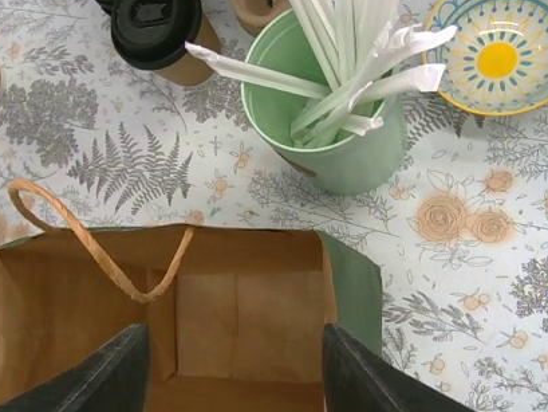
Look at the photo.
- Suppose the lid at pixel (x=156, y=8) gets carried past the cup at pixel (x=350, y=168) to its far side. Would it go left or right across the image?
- Right.
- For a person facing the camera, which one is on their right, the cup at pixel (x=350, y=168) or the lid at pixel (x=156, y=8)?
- The lid.
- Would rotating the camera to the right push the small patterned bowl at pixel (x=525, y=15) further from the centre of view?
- No.
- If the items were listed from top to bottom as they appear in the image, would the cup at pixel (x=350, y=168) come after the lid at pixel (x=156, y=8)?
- Yes.
